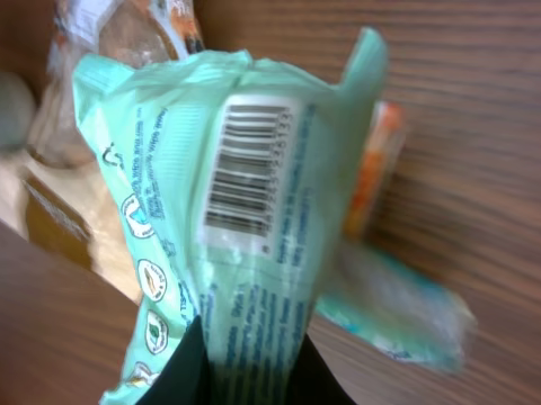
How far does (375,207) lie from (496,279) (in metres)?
0.07

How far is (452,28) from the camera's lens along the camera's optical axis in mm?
182

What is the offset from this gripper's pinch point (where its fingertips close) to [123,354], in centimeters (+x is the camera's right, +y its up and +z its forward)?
(-10.9, -8.2, 17.9)

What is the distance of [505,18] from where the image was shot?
17.4cm

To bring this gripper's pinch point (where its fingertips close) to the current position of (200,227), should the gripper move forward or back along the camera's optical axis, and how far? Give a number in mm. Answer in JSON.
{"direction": "back", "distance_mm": 23}

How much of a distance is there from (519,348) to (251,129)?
0.19m

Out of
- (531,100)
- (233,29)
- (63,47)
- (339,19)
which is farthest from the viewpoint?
(63,47)

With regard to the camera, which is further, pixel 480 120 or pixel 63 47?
pixel 63 47

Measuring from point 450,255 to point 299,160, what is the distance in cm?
15.3

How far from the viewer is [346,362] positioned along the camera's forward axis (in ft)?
0.70

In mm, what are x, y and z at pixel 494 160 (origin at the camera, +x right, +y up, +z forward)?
(108, 21, 180)

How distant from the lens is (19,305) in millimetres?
313

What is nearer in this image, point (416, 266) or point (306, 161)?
point (306, 161)

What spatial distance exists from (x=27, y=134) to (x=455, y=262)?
313 millimetres

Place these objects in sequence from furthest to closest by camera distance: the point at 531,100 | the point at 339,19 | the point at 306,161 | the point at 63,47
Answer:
the point at 63,47 > the point at 339,19 > the point at 531,100 > the point at 306,161

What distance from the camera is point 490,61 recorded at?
0.18 m

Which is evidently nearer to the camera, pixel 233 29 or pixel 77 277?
pixel 233 29

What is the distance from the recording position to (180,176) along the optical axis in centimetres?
7.6

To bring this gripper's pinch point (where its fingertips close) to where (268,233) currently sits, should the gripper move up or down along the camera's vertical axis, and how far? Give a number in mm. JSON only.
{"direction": "up", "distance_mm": 29}

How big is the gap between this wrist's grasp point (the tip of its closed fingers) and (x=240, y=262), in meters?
0.04

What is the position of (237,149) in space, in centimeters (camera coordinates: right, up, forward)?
(-0.6, 1.0, 7.1)

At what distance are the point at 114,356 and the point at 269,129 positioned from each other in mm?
274

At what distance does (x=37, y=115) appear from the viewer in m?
0.29

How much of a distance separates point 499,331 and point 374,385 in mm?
72

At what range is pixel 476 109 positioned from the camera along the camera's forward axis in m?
0.18

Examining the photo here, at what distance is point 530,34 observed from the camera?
0.17m

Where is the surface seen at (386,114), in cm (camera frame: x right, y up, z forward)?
(5.4, 4.1, 17.3)
